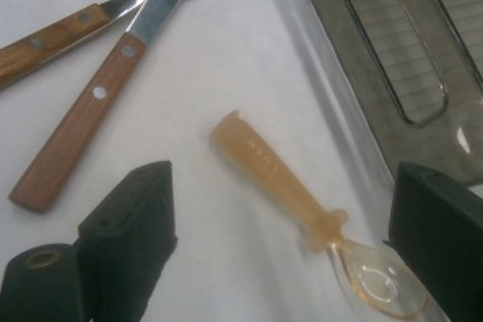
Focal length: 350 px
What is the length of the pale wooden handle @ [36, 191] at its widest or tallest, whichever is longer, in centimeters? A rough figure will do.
10 cm

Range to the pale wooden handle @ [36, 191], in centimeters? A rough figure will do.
15 cm

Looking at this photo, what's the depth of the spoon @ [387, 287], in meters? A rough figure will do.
0.18 m

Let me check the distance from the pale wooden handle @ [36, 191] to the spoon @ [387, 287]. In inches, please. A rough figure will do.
7 in

